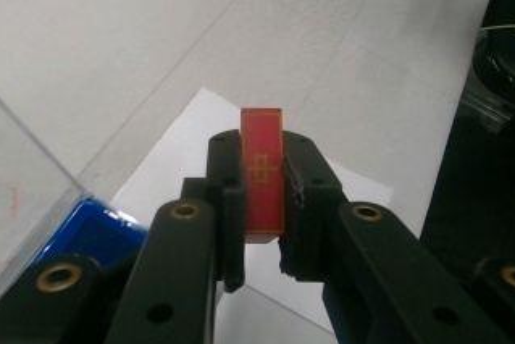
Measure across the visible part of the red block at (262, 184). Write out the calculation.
Real span ≈ 4.0 cm
Opposite edges: (260, 108), (265, 240)
Span in pixels = √((265 − 260)² + (240 − 108)²) = 132 px
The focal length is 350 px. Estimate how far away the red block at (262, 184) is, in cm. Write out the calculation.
Depth = focal length × real span ÷ span in pixels = 350 × 4.0 ÷ 132 = 10.6 cm
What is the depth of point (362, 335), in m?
0.072
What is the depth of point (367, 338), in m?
0.066
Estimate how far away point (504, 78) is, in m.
0.681
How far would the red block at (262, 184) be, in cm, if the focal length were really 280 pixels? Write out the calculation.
Depth = focal length × real span ÷ span in pixels = 280 × 4.0 ÷ 132 = 8.5 cm
